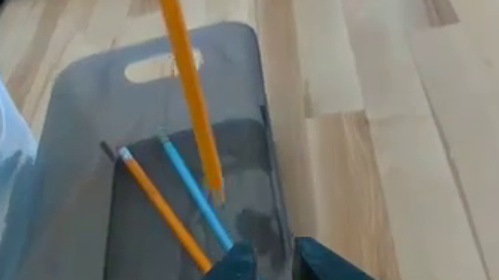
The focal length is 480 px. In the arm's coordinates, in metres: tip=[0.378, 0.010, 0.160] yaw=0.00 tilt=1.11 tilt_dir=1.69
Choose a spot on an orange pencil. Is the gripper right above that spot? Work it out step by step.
Orange pencil: pixel (180, 231)
Spot straight below the gripper: below the image
Error right in the image ~ -0.078 m
Error up in the image ~ 0.130 m
Image right, in the arm's axes = (cos(yaw), sin(yaw)) = (cos(0.00), sin(0.00)) = (1.000, 0.000)
Image up, in the arm's axes = (-sin(yaw), cos(yaw)) = (0.000, 1.000)
Move = error right * image right + error up * image up = -0.078 * (1.000, 0.000) + 0.130 * (0.000, 1.000) = (-0.078, 0.130) m
Target = tip + move = (0.378, 0.010) + (-0.078, 0.130) = (0.300, 0.140) m
Length of the move = sqrt((-0.078)**2 + 0.130**2) = 0.152 m
Lined up (within 0.02 m)? 0.152 >= 0.02, so no
